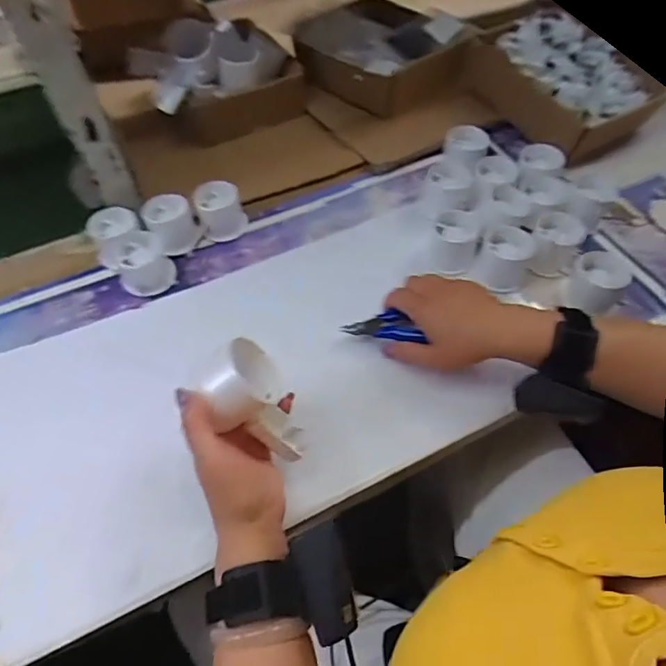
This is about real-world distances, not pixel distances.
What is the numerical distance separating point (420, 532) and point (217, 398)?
0.379m

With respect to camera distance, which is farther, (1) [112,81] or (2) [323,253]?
(1) [112,81]

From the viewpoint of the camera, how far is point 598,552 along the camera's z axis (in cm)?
26.1

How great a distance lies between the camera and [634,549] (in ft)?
0.834

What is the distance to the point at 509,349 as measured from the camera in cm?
46.0

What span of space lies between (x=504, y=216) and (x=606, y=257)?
115mm

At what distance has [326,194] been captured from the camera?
0.654 m

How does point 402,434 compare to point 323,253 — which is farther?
point 323,253

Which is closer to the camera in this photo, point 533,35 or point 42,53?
point 42,53

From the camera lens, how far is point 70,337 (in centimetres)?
53.1

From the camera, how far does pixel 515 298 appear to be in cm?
56.7

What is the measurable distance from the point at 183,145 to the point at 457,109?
0.402 meters

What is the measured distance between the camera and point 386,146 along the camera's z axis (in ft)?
2.502

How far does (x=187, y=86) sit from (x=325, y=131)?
7.87 inches

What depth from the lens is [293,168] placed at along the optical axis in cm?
78.9

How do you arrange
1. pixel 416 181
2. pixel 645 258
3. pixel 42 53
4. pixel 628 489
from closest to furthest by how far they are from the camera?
pixel 628 489, pixel 42 53, pixel 645 258, pixel 416 181

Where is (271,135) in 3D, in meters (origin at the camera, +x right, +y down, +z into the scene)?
(-0.090, -0.290, 0.744)

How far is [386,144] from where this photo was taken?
760mm

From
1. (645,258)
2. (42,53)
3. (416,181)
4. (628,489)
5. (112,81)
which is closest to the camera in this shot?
(628,489)

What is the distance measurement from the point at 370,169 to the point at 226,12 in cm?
60.9

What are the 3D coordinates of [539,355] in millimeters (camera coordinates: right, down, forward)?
(185, 20, 453)

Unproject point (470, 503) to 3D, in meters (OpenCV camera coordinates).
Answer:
(0.168, 0.208, 0.619)

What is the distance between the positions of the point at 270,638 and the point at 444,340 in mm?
286
